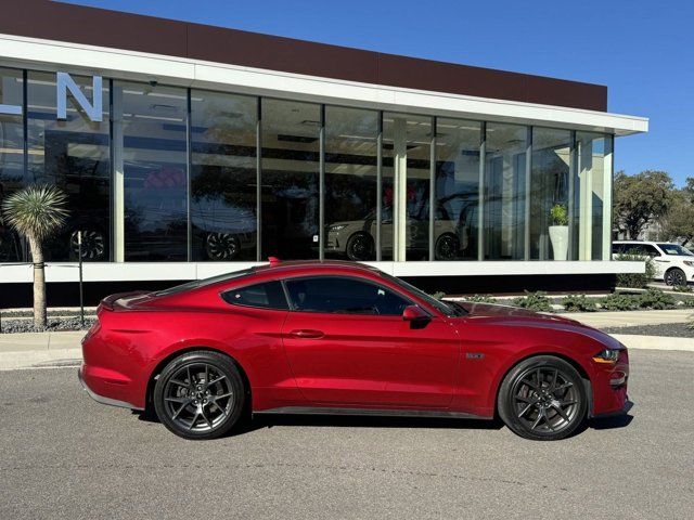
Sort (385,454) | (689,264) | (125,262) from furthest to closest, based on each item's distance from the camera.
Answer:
(689,264)
(125,262)
(385,454)

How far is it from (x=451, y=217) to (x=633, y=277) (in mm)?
8922

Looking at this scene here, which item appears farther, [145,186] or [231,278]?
[145,186]

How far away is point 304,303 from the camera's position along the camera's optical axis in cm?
506

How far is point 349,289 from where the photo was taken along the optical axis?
5.12m

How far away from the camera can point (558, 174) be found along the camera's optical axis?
17766 mm

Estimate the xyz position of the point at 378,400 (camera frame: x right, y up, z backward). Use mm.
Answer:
(265, -1165, -4844)

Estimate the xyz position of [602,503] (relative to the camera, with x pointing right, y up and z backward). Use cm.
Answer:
(165, -157, -376)

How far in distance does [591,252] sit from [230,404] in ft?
51.4

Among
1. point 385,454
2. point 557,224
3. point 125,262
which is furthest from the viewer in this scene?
point 557,224

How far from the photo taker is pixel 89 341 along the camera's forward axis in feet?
16.4

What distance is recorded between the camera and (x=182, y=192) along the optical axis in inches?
534

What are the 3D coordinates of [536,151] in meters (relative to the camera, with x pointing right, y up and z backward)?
(5.63, 3.24, -17.39)

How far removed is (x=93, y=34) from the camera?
12891mm

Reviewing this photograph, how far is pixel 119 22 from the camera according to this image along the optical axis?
13.1m

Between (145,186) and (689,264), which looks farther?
(689,264)

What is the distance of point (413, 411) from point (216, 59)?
1149 cm

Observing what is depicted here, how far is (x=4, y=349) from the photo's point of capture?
827cm

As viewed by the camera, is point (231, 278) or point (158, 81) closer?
point (231, 278)

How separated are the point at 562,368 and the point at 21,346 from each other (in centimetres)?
753

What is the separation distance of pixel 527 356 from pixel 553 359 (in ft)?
0.72

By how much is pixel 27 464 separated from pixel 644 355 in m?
8.50

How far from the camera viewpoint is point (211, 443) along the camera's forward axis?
475cm
